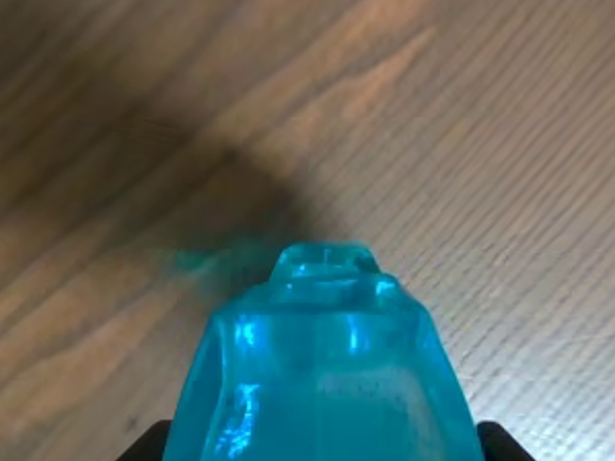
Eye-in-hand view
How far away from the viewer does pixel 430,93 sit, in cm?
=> roughly 21.8 cm
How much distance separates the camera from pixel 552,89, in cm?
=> roughly 22.0 cm
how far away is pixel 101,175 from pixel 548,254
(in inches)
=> roughly 5.8 in
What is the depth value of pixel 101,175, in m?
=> roughly 0.215 m
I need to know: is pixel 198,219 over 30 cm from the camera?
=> no
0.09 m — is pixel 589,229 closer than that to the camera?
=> no
